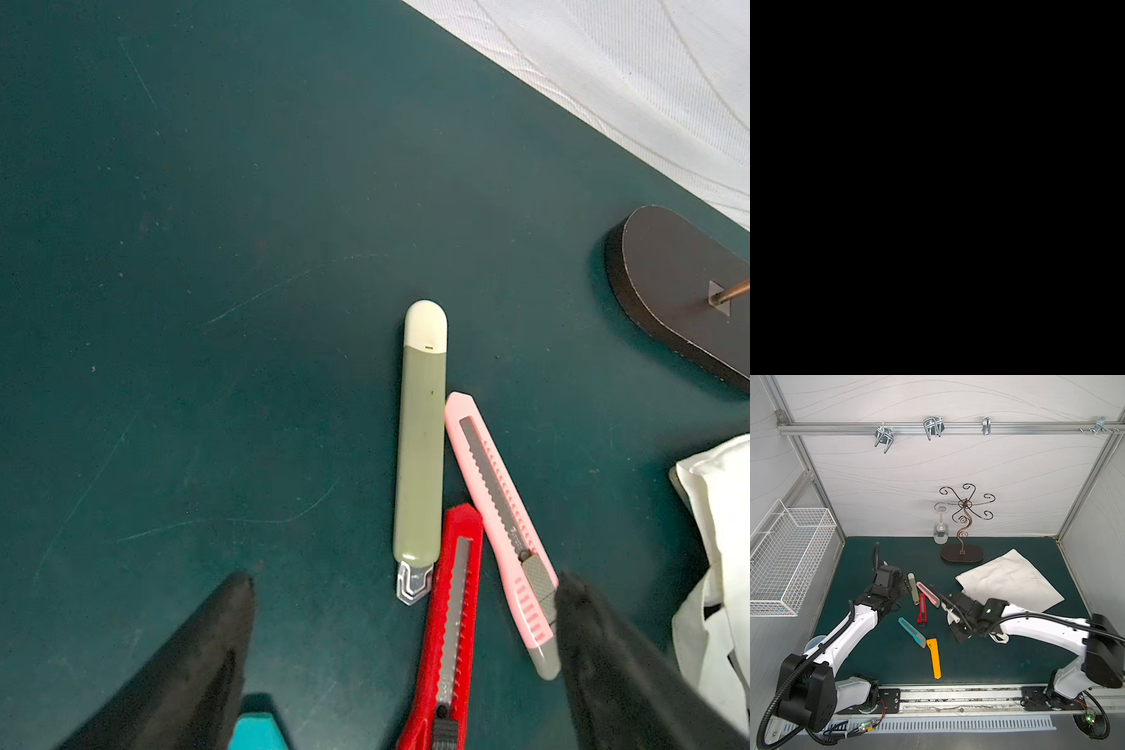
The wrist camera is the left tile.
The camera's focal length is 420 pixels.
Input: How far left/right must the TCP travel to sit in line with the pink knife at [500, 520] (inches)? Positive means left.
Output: -2.2
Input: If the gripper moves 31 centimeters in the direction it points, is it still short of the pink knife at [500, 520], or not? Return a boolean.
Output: false
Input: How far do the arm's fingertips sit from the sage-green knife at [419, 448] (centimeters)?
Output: 14.8
